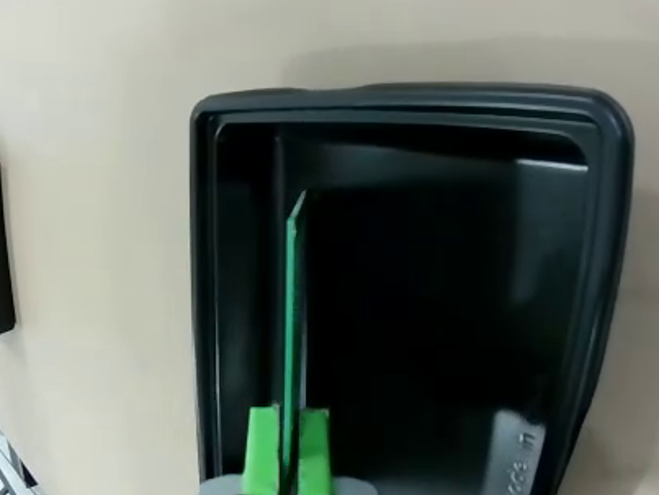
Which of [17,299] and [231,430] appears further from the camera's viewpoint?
[17,299]

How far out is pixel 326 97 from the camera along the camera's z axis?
14.9 cm

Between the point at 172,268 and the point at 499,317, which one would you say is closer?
the point at 499,317

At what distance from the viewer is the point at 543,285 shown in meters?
0.143

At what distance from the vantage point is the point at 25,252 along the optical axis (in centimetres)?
44.8

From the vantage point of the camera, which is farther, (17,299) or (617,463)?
(17,299)

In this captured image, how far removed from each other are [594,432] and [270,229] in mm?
128

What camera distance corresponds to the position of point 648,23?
11.7cm

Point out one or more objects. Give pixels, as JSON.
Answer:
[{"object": "BCB", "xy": [293, 321]}]

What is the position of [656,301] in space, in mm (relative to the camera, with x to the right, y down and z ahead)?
(79, 12, 125)

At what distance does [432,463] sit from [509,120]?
0.361 feet

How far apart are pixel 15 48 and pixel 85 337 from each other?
25.4 cm

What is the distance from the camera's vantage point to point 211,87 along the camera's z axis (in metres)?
0.236

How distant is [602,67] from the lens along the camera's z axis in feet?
0.417

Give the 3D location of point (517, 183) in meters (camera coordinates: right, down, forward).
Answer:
(0.048, -0.017, 0.145)

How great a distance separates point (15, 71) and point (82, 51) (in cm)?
15.2

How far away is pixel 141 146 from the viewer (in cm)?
28.3

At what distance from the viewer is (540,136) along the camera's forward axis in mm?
120
